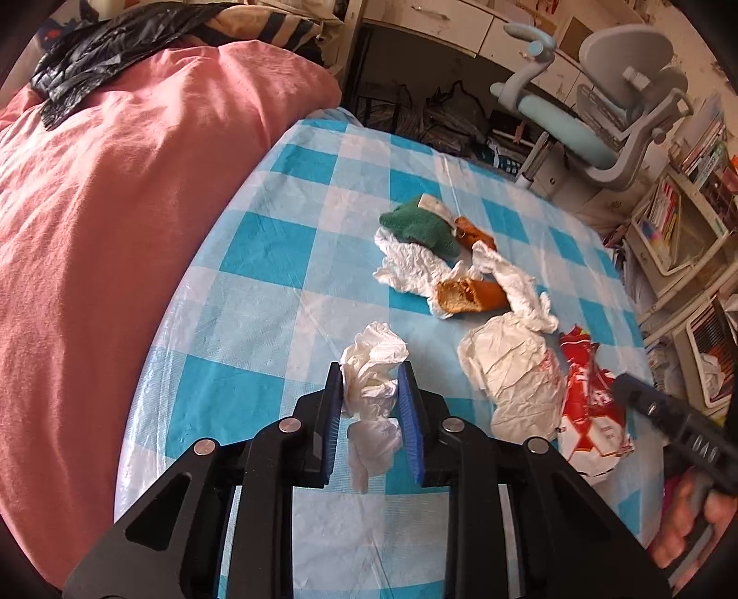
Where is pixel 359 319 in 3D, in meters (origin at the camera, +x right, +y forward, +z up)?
(-0.005, 0.170, -0.012)

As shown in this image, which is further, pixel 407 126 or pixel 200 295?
pixel 407 126

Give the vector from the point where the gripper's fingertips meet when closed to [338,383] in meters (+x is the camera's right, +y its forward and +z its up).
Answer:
(-0.011, -0.022, 0.002)

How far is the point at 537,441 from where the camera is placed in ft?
0.215

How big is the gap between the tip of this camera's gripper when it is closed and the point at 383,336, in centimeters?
2.2

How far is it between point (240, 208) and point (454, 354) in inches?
7.26

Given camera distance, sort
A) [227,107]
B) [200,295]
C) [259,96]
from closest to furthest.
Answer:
[200,295] → [227,107] → [259,96]

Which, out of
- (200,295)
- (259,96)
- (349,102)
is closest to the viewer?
(200,295)

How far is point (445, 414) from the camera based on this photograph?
8.6 cm

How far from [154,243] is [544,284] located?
327 millimetres

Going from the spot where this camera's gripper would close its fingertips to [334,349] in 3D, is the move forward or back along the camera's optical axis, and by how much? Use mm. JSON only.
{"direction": "forward", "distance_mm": 24}

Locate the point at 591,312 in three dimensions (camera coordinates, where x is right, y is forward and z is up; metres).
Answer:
(0.248, 0.242, -0.015)

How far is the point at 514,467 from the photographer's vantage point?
0.062 m

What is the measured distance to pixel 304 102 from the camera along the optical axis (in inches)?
12.62

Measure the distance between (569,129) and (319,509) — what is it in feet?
2.555

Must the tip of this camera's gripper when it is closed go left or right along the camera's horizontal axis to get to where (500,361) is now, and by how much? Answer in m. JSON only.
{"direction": "right", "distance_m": 0.077}

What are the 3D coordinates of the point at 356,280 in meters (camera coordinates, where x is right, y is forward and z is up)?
(-0.007, 0.185, 0.012)

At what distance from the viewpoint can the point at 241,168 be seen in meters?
0.220

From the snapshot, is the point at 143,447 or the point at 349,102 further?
the point at 349,102

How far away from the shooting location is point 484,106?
47.24 inches

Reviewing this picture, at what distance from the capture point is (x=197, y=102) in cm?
19.7

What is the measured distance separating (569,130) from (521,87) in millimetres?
156

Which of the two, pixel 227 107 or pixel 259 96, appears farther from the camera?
pixel 259 96

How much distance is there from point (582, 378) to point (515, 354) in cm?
6.8

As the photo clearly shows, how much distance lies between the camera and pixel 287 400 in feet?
0.435

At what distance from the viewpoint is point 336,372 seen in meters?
0.115

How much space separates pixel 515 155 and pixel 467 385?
1399 millimetres
